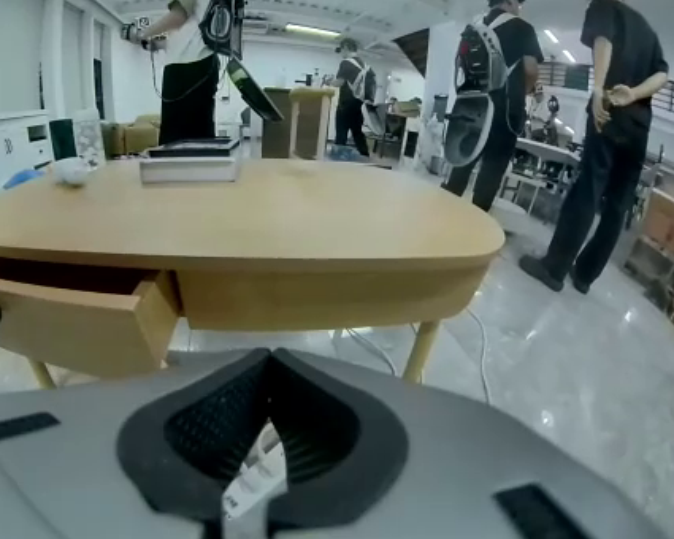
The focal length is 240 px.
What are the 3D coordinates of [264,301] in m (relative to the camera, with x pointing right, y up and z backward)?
(-0.078, -0.037, -0.256)

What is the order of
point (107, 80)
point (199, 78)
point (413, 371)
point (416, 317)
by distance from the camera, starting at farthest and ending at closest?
point (107, 80) → point (199, 78) → point (413, 371) → point (416, 317)

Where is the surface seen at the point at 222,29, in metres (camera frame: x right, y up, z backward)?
(-0.471, 1.131, -0.703)

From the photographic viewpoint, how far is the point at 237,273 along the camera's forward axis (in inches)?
8.90

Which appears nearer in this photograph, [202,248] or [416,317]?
[202,248]

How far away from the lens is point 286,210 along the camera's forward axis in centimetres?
28.6

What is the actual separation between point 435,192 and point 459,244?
0.26 metres

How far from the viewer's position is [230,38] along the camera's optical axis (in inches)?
29.72

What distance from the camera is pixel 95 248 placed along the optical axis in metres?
0.15

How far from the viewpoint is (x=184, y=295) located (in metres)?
0.23

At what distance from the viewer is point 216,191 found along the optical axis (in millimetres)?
311

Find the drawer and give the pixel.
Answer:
(54, 306)

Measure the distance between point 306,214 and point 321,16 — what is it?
18.419 ft

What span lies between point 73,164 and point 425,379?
38.24 inches

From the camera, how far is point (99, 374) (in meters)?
0.17

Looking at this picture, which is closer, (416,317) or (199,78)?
(416,317)

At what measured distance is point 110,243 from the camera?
0.16 metres

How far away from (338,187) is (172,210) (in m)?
0.28
